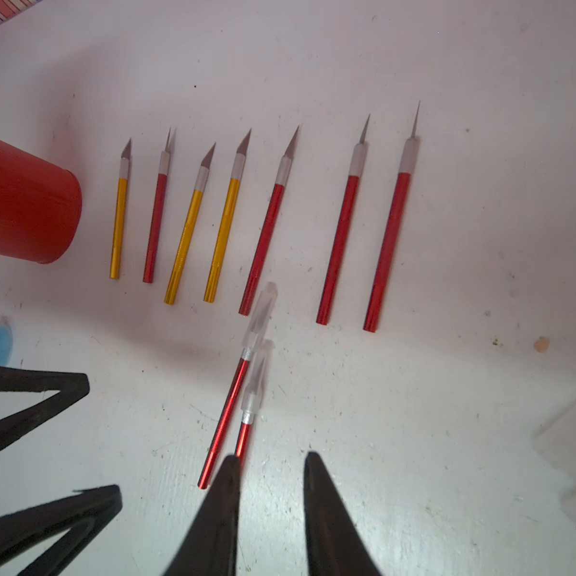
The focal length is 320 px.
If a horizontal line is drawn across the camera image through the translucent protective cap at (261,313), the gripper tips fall below it.
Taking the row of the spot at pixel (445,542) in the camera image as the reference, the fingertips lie above it.
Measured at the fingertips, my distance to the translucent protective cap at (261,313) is 14.5 centimeters.
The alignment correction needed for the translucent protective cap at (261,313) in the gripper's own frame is 1.0 centimeters left and 3.3 centimeters down.
